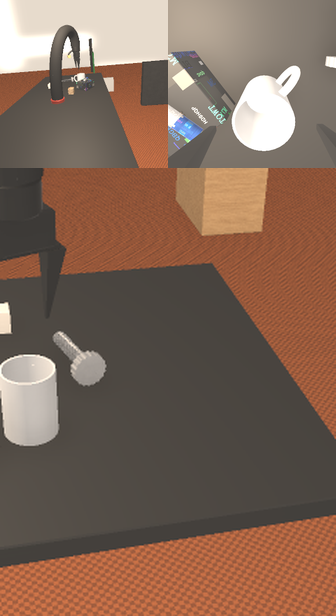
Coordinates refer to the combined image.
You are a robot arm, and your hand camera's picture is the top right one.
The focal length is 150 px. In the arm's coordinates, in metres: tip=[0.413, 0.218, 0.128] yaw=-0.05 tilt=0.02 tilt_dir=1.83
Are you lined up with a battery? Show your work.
Battery: at (174, 119)
Going straight down, the gripper lands at: (266, 82)
Offset right in the image ≈ -0.109 m
Offset up in the image ≈ -0.026 m
Image right, in the arm's axes = (cos(yaw), sin(yaw)) = (cos(-0.05), sin(-0.05)) = (0.999, -0.050)
Image up, in the arm's axes = (-sin(yaw), cos(yaw)) = (0.050, 0.999)
Move = offset right × image right + offset up × image up = -0.109 × (0.999, -0.050) + (-0.026) × (0.050, 0.999) = (-0.110, -0.021) m
Target = tip + move = (0.413, 0.218) + (-0.110, -0.021) = (0.303, 0.197) m
Distance to move = √((-0.110)² + (-0.021)²) = 0.112 m
Lined up (within 0.02 m)? 0.112 ≥ 0.02, so no
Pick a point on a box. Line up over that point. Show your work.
Box: at (184, 95)
Going straight down, the gripper lands at: (266, 82)
Offset right in the image ≈ -0.104 m
Offset up in the image ≈ -0.001 m
Image right, in the arm's axes = (cos(yaw), sin(yaw)) = (cos(-0.05), sin(-0.05)) = (0.999, -0.050)
Image up, in the arm's axes = (-sin(yaw), cos(yaw)) = (0.050, 0.999)
Move = offset right × image right + offset up × image up = -0.104 × (0.999, -0.050) + (-0.001) × (0.050, 0.999) = (-0.104, 0.004) m
Target = tip + move = (0.413, 0.218) + (-0.104, 0.004) = (0.309, 0.222) m
Distance to move = √((-0.104)² + 0.004²) = 0.104 m
Lined up before the move (within 0.02 m)? 0.104 ≥ 0.02, so no
